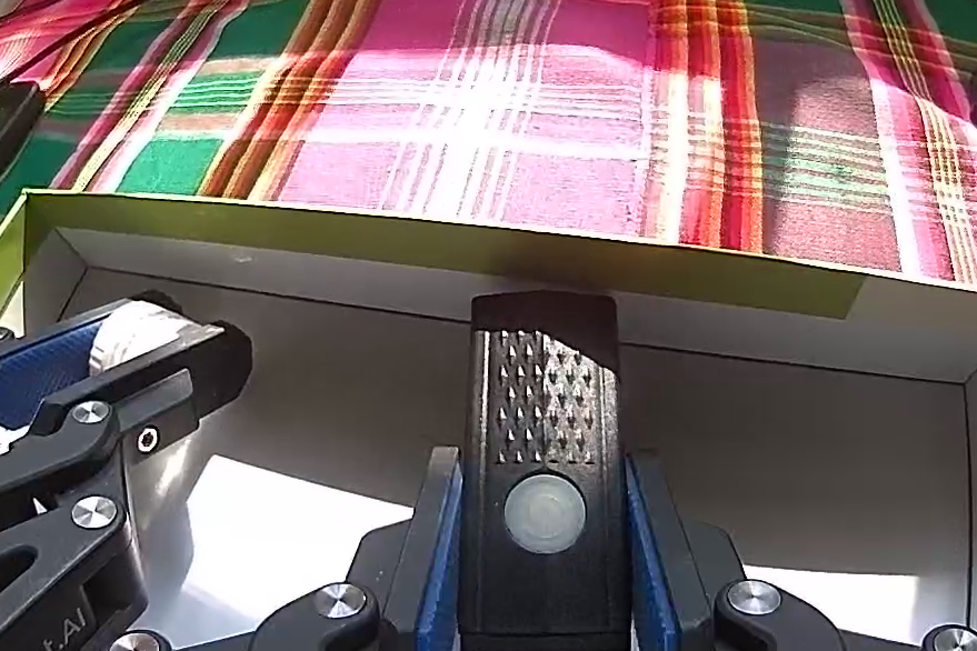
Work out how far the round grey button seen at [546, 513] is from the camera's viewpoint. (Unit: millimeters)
104 millimeters.
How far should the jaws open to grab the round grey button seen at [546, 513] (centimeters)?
The round grey button seen at [546, 513]: about 1.3 centimeters.
